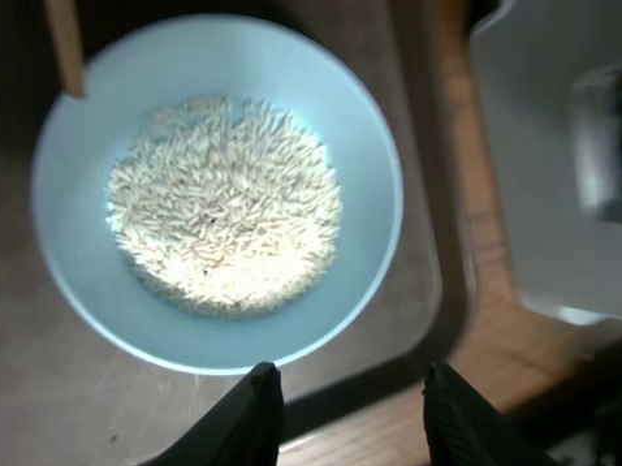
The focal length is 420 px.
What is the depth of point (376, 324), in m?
0.22
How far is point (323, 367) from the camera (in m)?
0.21
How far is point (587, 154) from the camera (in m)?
0.18
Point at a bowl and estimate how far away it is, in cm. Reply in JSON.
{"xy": [238, 57], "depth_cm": 15.2}
